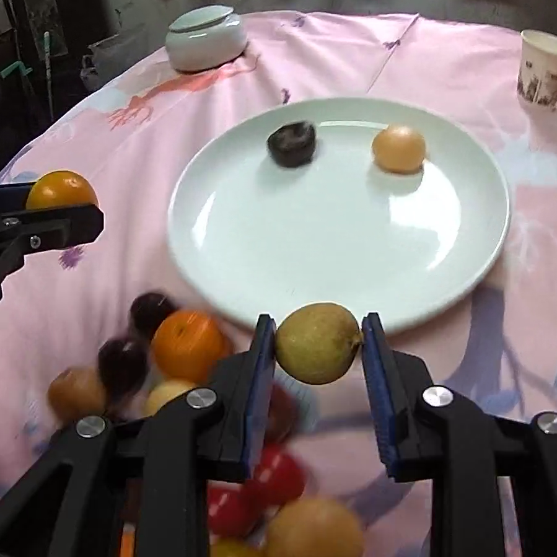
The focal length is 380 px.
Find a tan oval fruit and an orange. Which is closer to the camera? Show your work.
Tan oval fruit: pixel (317, 340), depth ≈ 10.9 cm
Orange: pixel (59, 189), depth ≈ 14.6 cm
Compare the depths: 10.9 < 14.6
Closer to the camera: tan oval fruit
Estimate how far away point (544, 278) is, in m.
0.234
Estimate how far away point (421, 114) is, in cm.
33.8
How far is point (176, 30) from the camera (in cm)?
52.0
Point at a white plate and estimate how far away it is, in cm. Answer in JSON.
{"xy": [262, 236], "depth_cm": 28.5}
